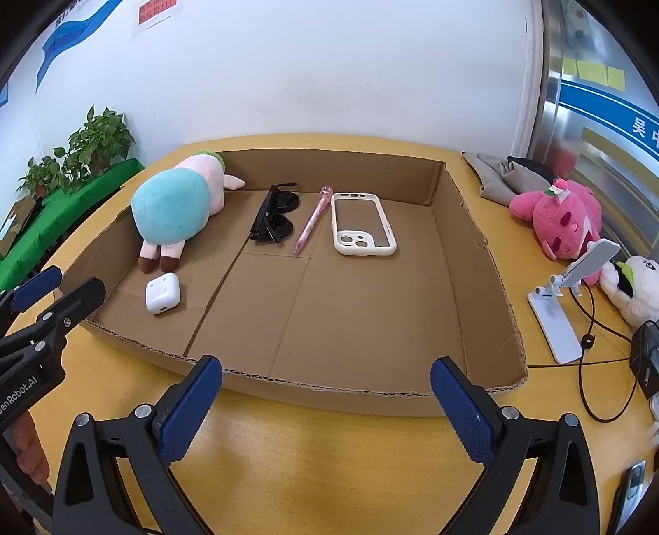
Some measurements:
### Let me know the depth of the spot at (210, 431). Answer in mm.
163

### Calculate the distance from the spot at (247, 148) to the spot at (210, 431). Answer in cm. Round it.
74

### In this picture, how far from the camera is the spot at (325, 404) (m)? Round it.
0.15

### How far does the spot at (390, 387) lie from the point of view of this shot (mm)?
186

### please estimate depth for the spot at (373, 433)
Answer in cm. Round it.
17

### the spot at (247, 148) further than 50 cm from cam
yes

